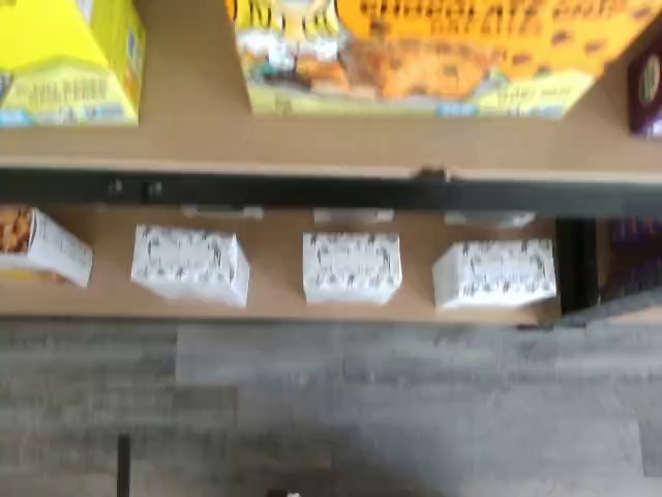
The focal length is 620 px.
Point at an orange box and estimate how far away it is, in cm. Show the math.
Position in the image: (447, 57)
Edge pixels: (240, 58), (612, 58)
Apparent size = 612 - 240 = 372 px
Actual size: about 14.9 cm
Distance from the camera = focal length * actual size / apparent size = 620 * 14.9 / 372 = 24.8 cm
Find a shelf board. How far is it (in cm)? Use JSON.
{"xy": [272, 242], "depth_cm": 94.7}
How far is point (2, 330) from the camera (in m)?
1.002
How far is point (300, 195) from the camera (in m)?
0.343
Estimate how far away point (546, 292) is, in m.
0.775
